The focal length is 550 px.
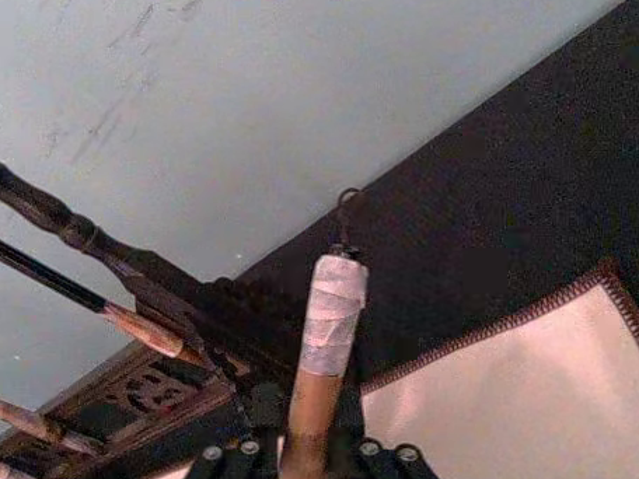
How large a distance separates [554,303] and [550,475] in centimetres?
6.7

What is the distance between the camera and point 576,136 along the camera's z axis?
0.274 meters

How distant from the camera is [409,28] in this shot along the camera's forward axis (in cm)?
31.3

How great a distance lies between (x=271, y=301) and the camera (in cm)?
27.1

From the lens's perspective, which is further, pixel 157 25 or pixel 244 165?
pixel 244 165

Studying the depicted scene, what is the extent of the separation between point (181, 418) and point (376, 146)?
0.207 m

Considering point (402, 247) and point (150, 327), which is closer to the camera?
point (150, 327)

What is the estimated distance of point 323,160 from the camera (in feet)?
1.237

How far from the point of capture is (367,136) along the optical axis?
0.363 metres

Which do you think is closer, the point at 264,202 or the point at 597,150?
the point at 597,150

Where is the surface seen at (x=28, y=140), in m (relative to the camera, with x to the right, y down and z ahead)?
(-0.201, -0.068, 0.365)

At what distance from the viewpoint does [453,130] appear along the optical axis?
346 mm

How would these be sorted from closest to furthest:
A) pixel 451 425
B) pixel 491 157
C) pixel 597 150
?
pixel 451 425, pixel 597 150, pixel 491 157

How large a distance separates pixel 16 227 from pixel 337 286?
1.243ft

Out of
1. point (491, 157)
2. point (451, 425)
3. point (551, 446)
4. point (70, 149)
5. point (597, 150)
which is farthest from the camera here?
point (70, 149)

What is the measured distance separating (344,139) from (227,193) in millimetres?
95

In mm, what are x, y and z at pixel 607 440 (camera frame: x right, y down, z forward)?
(96, 67, 192)

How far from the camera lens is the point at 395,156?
14.72 inches

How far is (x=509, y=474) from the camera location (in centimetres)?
20.9

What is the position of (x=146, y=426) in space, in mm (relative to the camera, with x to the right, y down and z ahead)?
(-97, 105, 304)

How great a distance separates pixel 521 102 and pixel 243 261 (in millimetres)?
239

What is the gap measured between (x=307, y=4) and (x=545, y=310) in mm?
200

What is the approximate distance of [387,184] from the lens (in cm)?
36.7
